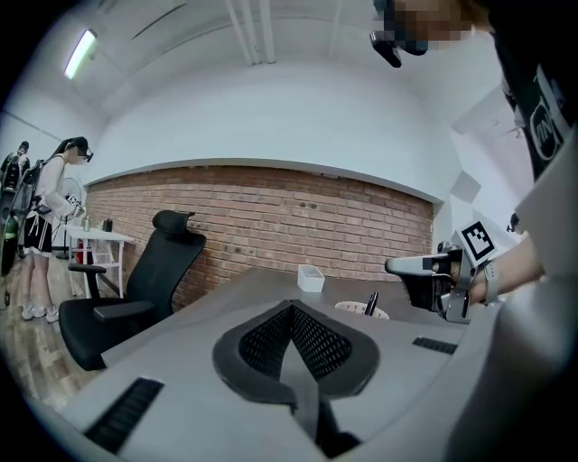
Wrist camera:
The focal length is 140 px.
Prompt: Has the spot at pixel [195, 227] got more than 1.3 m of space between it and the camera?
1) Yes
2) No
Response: 2

